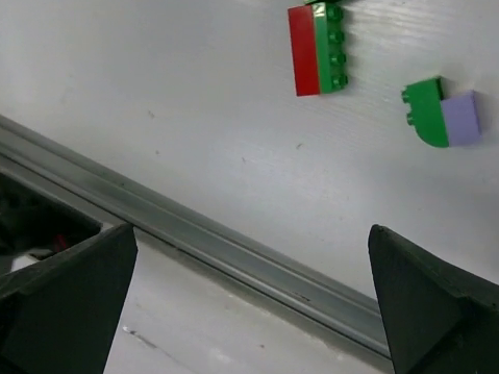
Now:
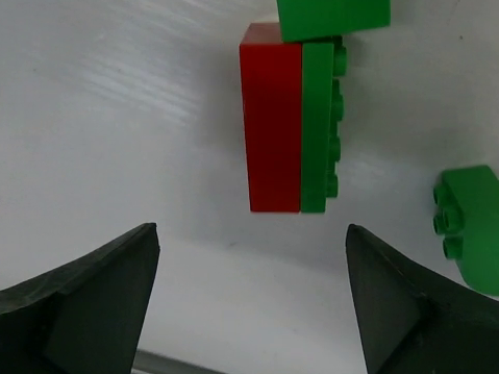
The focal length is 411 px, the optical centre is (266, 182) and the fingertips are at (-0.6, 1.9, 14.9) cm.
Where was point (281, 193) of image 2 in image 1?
[310, 84]
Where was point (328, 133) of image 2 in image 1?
[329, 57]
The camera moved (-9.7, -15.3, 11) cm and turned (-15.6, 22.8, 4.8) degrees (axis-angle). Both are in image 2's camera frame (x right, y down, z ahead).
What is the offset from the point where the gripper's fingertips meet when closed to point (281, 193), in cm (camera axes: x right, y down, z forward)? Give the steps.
Match in image 1: (310, 84)
Lens distortion: small
With the camera's turn undone = (310, 84) rotated by (15.6, -22.8, -4.8) degrees = (122, -52)
Parallax in y = -52 - 193 = -245 px
Pixels from centre = -52 - 182 = -234 px
Depth = (focal length * move down - pixels from centre * move ahead) / parallax = (411 * (-15.3) - (-234) * 11) / (-245) = (-6288.3 - (-2574)) / (-245) = -3714.3 / (-245) = 15.2 cm
Right of the camera = (x - centre x) * depth / focal length = (281 - 266) * 15.2 / 411 = 0.6 cm
Down from the camera = (y - centre y) * depth / focal length = (193 - 182) * 15.2 / 411 = 0.4 cm
Offset = (right, down, depth) - fingertips = (0.6, 0.4, 15.2) - (-0.6, 1.9, 14.9) = (1.2, -1.5, 0.3) cm
Would closing now pinch that exact spot? maybe
